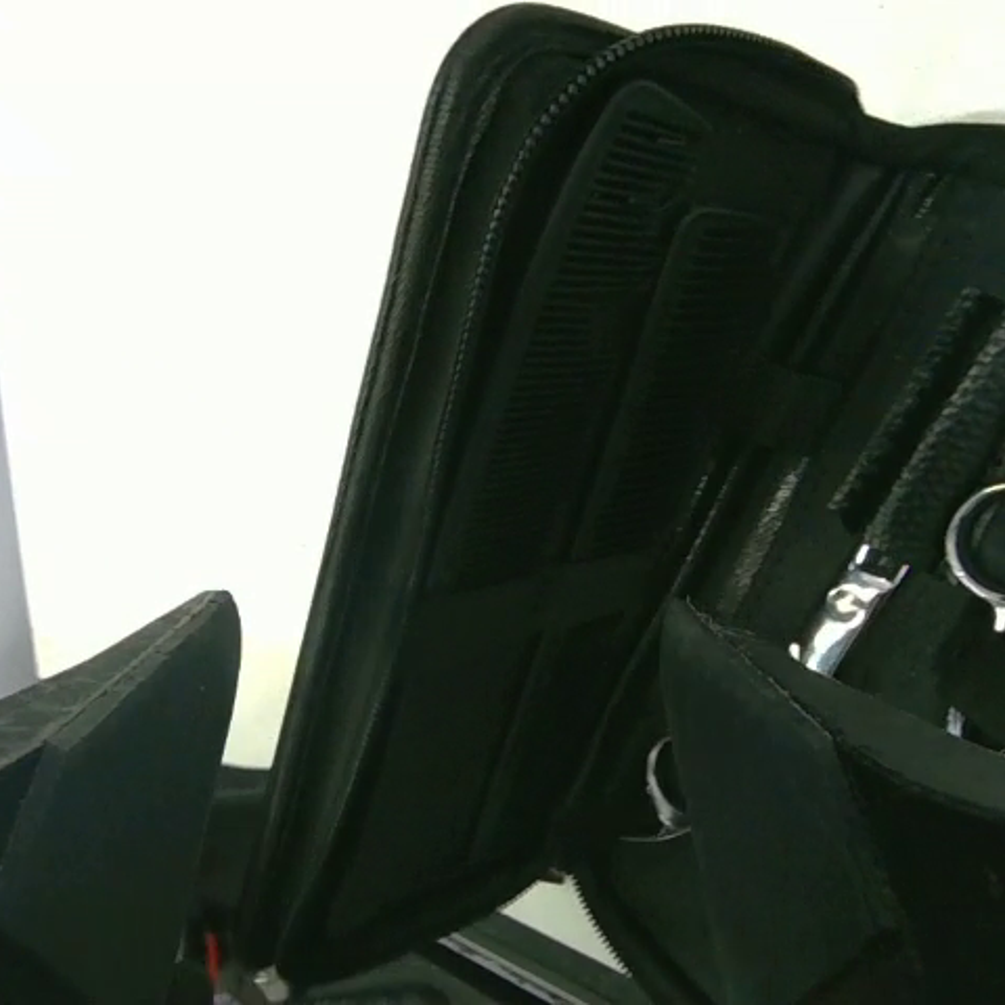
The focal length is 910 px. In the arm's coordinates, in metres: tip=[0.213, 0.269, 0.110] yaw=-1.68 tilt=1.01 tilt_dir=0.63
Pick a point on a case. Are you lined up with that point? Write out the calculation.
Case: pixel (710, 262)
Spot straight below the gripper: (749, 526)
Offset right in the picture ≈ 0.011 m, after correcting for the viewing angle (in raw pixels, the point is left of the landing spot)
Offset up in the picture ≈ 0.058 m
Picture right, in the arm's axes = (cos(yaw), sin(yaw)) = (cos(-1.68), sin(-1.68)) = (-0.109, -0.994)
Picture up, in the arm's axes = (-sin(yaw), cos(yaw)) = (0.994, -0.109)
Move = offset right · picture right + offset up · picture up = 0.011 · (-0.109, -0.994) + 0.058 · (0.994, -0.109) = (0.056, -0.017) m
Target = tip + move = (0.213, 0.269) + (0.056, -0.017) = (0.269, 0.252) m
Length of the move = √(0.056² + (-0.017)²) = 0.059 m
Lined up (within 0.02 m)? 0.059 ≥ 0.02, so no
